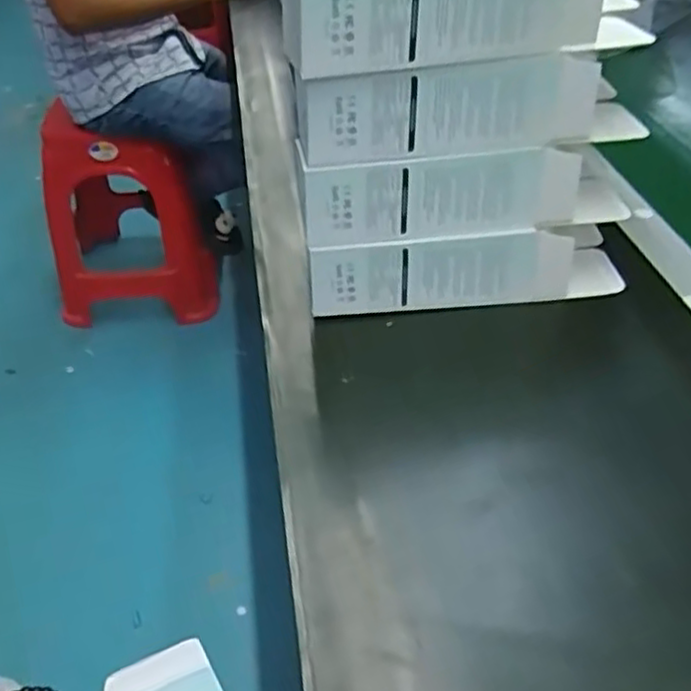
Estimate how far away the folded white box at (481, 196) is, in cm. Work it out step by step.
Edges: (299, 198), (622, 200)
True size ≈ 22.9 cm
Size in pixels = √((622 - 299)² + (200 - 198)²) = 323 px
Focal length ≈ 700 px
Distance = focal length · true size / size in pixels = 700 · 22.9 / 323 = 49.6 cm
